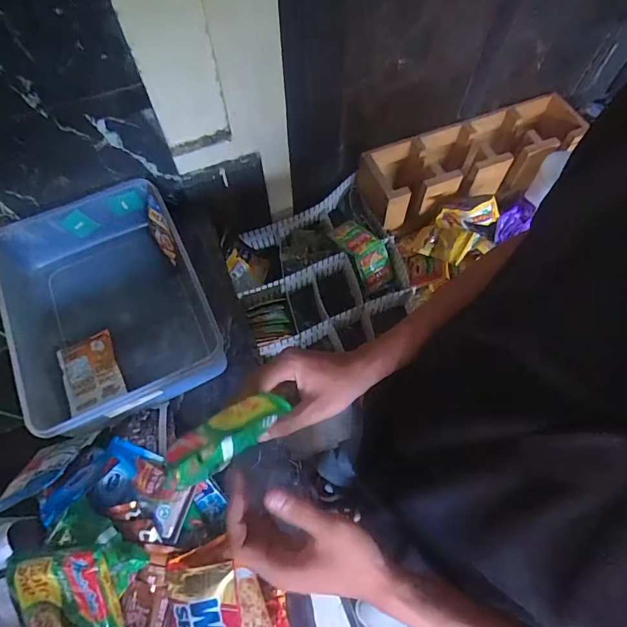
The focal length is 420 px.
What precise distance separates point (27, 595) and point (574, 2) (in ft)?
4.520

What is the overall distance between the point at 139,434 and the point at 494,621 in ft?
1.421

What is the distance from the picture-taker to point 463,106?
104.1cm

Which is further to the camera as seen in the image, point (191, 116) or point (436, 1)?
point (436, 1)

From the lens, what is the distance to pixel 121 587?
452 mm

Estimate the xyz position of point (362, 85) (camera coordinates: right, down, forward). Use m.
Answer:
(0.100, -0.467, 0.867)

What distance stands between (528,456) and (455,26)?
2.885 feet

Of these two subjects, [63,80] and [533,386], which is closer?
[533,386]

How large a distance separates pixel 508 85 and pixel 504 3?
250mm

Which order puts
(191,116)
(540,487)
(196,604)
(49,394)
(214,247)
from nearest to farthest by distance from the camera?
(540,487) < (196,604) < (49,394) < (191,116) < (214,247)

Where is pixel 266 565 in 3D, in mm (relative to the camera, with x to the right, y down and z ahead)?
(-39, 208, 350)

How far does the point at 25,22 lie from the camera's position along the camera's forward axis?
46.1cm

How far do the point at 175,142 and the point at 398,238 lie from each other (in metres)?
0.479

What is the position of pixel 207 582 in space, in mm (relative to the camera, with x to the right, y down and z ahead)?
(-110, 281, 442)

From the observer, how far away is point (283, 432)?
0.424m

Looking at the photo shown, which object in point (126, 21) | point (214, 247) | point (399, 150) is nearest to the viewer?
point (126, 21)

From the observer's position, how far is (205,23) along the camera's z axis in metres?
0.530

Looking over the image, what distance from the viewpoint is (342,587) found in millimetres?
351

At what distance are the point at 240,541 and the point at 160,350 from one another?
0.341 m

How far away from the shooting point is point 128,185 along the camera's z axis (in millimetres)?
645

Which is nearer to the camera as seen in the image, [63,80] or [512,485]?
[512,485]

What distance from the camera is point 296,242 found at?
0.878 m

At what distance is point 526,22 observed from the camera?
87.2cm
